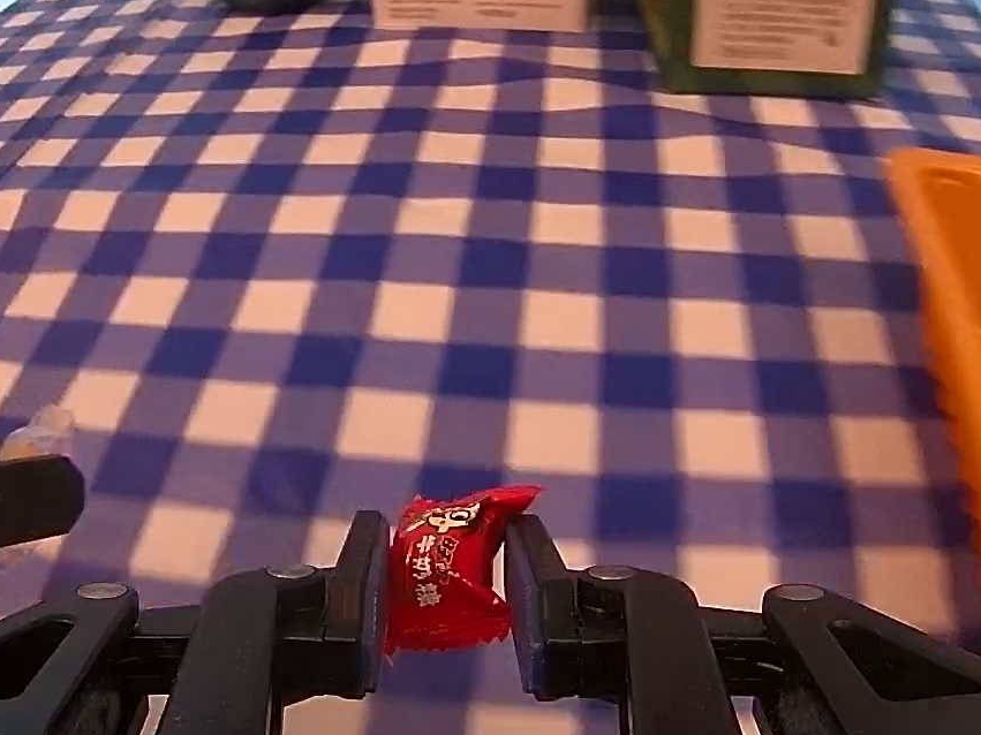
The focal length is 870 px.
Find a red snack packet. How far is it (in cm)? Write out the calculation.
Location: (445, 605)
Opposite edges: (459, 647), (464, 497)
Size in pixels = sqrt((464 - 459)^2 + (647 - 497)^2) = 150 px
Actual size ≈ 2.4 cm
Distance from the camera = focal length * actual size / size in pixels = 870 * 2.4 / 150 = 13.9 cm
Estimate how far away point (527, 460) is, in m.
0.270
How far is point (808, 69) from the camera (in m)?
0.409
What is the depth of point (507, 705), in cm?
21.2
